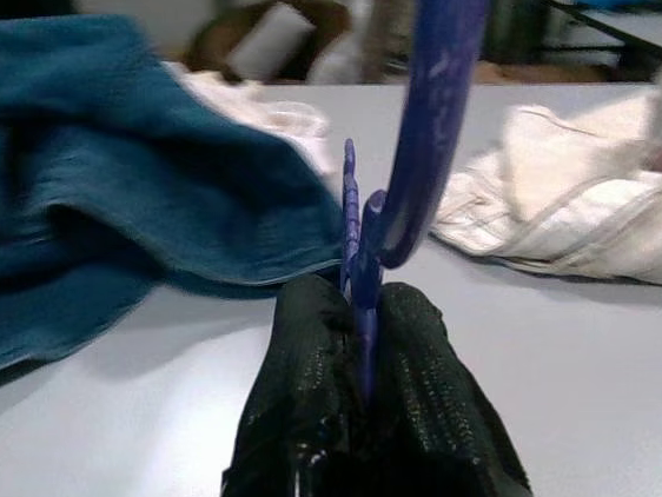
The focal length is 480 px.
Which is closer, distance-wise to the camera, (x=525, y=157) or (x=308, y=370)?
(x=308, y=370)

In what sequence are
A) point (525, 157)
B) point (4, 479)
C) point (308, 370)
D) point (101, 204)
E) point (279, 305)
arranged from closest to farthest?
point (308, 370), point (279, 305), point (4, 479), point (101, 204), point (525, 157)

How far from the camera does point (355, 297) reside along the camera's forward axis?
3.28 inches

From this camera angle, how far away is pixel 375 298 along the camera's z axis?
8.0cm

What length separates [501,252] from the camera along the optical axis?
28.1cm

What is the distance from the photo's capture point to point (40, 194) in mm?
229

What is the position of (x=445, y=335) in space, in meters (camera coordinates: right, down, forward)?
(0.018, 0.014, 0.077)

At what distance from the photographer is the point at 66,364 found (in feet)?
0.751

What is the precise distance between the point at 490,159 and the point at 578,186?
0.098 metres

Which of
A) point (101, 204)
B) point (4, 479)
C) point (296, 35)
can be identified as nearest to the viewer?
point (4, 479)

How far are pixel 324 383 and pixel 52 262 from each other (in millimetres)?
252

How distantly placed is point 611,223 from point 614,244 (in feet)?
0.039

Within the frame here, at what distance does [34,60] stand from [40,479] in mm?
210

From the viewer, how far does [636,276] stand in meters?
0.276

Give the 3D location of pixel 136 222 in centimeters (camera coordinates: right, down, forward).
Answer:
(-10.4, -1.4, 25.1)

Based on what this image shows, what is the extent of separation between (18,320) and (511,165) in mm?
318

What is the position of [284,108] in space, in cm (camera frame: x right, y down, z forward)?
(-5.6, -16.4, 56.2)

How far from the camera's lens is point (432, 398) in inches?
2.40

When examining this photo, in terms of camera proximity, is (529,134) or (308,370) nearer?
(308,370)

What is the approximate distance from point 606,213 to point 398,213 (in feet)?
0.851

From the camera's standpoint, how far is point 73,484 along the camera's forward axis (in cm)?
17.7

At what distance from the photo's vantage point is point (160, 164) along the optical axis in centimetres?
27.4

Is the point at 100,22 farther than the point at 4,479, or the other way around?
the point at 100,22
